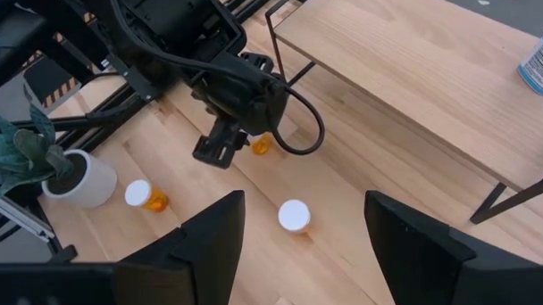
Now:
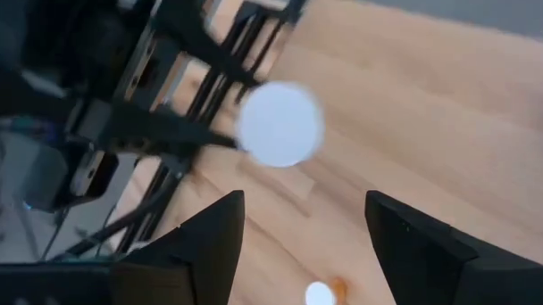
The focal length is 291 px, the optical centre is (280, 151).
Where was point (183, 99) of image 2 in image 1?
hidden
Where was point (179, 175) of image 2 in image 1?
[147, 98]
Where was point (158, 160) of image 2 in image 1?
[123, 81]
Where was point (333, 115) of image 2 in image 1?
[355, 47]
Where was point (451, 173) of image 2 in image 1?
[448, 99]
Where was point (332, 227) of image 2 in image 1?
[307, 168]
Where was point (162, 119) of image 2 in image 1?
moved
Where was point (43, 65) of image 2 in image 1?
moved
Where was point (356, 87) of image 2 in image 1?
[379, 32]
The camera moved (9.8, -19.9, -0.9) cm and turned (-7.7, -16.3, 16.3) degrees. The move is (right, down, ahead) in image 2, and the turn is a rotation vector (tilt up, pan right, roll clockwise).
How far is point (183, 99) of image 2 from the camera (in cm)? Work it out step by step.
Match in image 1: hidden, so can't triangulate
Depth by eye ≈ 75.8 cm
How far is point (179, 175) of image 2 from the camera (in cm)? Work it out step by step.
Match in image 1: (147, 98)
Lens distortion: small
With the camera's turn undone = (147, 98) rotated by (7.7, 16.3, -16.3) degrees = (221, 90)
Disparity in y = 90 − 175 = -85 px
Pixels from centre = 90 − 151 = -61 px
Depth = (focal length × move down − pixels from centre × move ahead) ÷ disparity = (291 × (-19.9) − (-61) × (-0.9)) ÷ (-85) = (-5790.9 − 54.9) ÷ (-85) = -5845.8 ÷ (-85) = 68.8 cm
